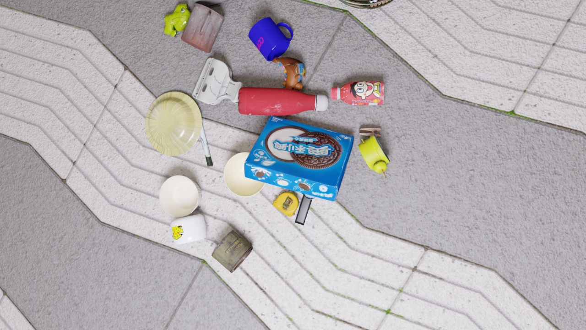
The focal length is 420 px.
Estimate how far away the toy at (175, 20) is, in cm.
120.8
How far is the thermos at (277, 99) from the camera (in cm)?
112.2
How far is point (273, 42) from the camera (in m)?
1.10
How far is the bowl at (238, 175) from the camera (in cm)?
114.2
